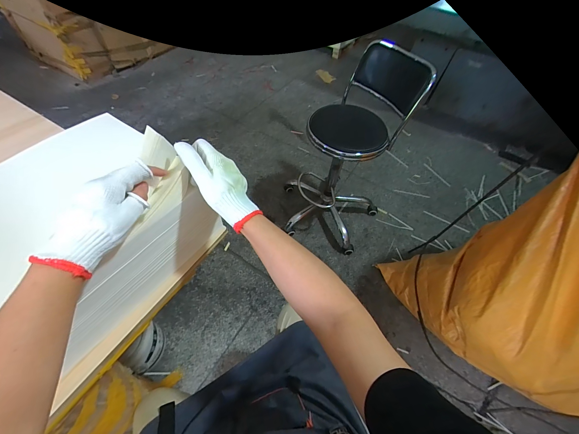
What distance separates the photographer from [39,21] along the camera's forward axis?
1.809 metres

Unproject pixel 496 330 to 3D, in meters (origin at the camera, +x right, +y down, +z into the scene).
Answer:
(0.738, 0.406, 0.886)

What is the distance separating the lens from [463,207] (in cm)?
169.0

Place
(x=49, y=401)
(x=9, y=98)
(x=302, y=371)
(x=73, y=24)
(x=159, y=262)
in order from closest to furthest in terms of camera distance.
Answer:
(x=49, y=401), (x=159, y=262), (x=302, y=371), (x=9, y=98), (x=73, y=24)

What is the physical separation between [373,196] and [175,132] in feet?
4.999

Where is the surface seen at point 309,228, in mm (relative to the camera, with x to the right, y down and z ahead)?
(118, 70, 1495)

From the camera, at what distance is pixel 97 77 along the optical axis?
6.963ft

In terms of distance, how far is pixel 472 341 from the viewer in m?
0.973

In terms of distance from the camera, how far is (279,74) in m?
2.427

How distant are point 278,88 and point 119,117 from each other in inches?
52.20

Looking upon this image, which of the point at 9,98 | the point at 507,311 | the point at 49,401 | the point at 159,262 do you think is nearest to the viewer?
the point at 49,401

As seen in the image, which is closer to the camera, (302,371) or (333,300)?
(333,300)

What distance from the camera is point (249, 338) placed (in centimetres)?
113.8

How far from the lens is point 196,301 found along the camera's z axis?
3.986 feet

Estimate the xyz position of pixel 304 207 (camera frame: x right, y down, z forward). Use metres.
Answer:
(0.088, -0.060, 1.497)

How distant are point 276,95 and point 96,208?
222.4 cm

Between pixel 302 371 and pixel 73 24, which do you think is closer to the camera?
pixel 302 371

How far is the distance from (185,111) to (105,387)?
196.5 cm

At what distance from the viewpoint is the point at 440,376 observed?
1096 millimetres

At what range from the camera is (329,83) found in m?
2.383

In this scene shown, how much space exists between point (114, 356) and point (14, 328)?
0.216m

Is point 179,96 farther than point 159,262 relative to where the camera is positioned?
Yes

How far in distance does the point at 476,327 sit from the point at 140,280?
1137 millimetres
